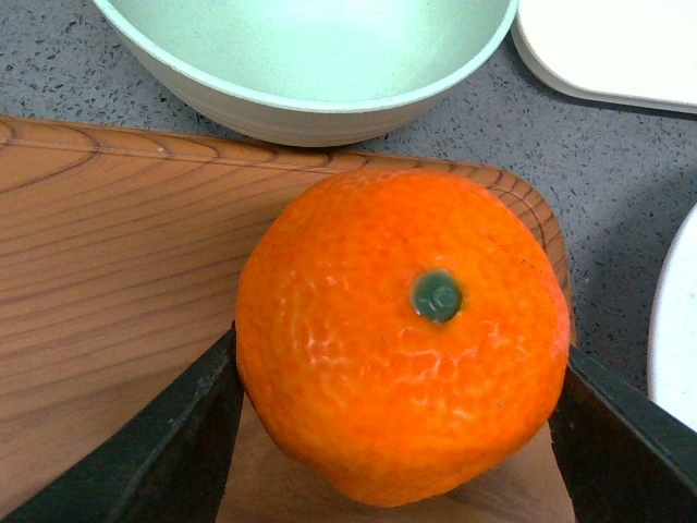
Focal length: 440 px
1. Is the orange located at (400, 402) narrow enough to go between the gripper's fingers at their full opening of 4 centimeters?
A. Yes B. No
B. No
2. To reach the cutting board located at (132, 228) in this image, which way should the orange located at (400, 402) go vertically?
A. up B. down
A. up
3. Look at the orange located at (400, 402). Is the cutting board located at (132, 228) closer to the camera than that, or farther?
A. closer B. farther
B. farther
